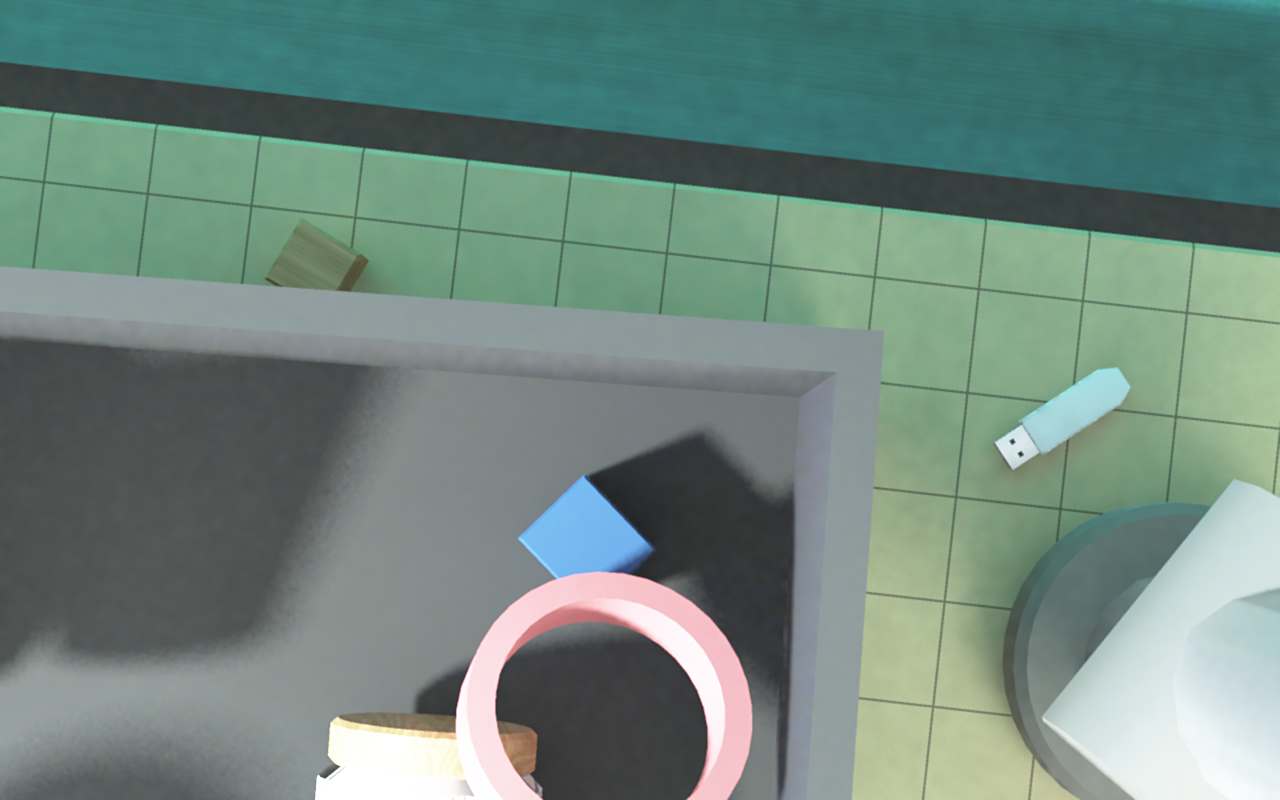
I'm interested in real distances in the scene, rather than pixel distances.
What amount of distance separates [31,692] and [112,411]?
0.341 ft

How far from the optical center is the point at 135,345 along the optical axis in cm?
89.1

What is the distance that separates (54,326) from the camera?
2.651 feet

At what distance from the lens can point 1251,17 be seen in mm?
1048

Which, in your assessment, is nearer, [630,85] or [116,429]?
[116,429]

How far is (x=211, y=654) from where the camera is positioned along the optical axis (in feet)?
2.984

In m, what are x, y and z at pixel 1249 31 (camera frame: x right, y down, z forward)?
(0.257, -0.155, 1.075)

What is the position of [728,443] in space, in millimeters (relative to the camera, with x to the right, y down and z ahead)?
(32, 16, 913)

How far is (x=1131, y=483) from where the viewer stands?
0.916m

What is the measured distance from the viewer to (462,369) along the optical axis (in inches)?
35.09

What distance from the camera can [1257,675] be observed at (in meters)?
0.679

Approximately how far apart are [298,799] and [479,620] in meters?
0.090

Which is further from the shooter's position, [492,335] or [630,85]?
[630,85]

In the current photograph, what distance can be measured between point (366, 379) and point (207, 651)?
0.112 meters

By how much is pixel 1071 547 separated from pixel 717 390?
0.136 m

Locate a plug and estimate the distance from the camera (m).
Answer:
(1063, 416), 0.909 m

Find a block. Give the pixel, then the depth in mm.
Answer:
(586,535), 875 mm

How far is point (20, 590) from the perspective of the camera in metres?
0.910
